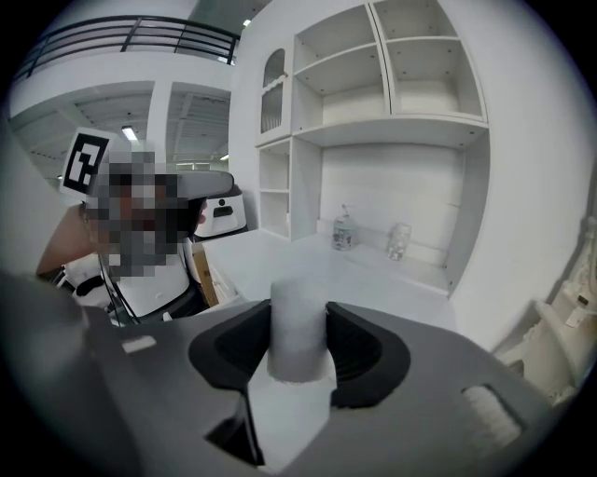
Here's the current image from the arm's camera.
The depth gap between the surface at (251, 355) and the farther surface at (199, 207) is 3.1 inches.
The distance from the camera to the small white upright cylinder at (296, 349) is 3.4 inches.
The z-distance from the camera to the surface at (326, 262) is 20.9 inches.
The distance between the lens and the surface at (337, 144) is 25.1 inches.
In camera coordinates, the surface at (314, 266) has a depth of 19.6 inches.
